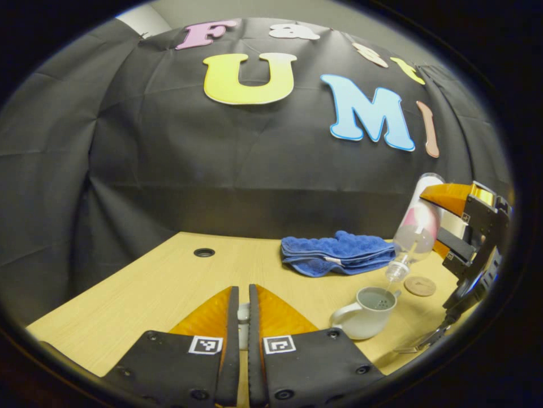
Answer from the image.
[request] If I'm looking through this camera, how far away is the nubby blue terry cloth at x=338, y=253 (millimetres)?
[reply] Approximately 436 mm.
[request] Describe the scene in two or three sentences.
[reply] A fisheye view shows a light wooden table with a folded blue cloth and a pale mug on it. A black gripper with orange fingers is at the bottom, and a similar gripper on the right is by a clear, bottle-like object. Behind the table hangs a black cloth with large colourful letters.
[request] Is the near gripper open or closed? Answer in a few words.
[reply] Closed, or very nearly so.
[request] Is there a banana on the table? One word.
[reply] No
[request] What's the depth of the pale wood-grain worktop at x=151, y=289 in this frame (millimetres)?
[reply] 241 mm from the camera.
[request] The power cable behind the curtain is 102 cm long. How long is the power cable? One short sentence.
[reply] The power cable is 102 cm long.
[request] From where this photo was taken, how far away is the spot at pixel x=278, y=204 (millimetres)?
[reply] I'd say 574 mm.
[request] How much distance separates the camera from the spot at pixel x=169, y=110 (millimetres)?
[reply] Approximately 462 mm.
